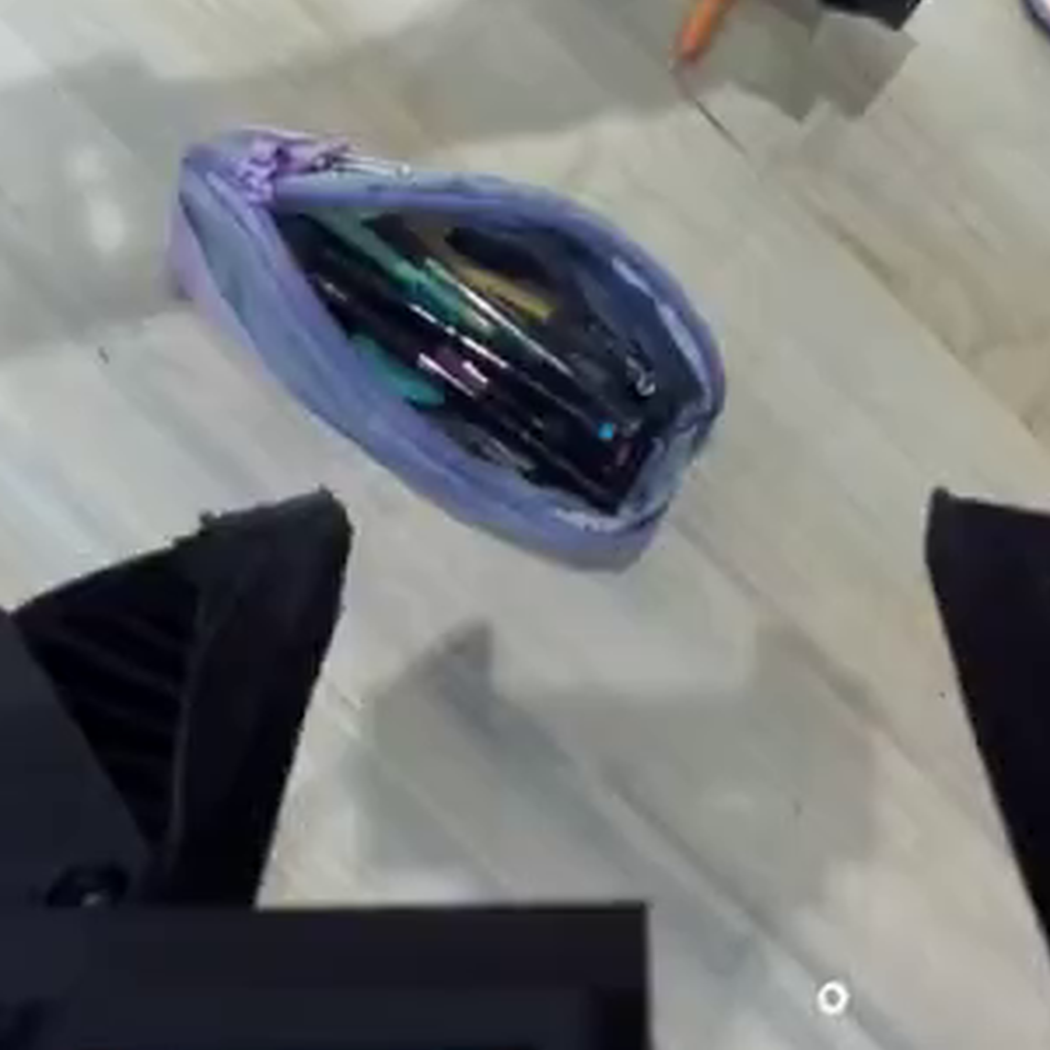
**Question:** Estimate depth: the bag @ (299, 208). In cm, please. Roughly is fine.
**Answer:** 42 cm

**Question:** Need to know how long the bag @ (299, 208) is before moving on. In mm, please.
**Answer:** 202 mm

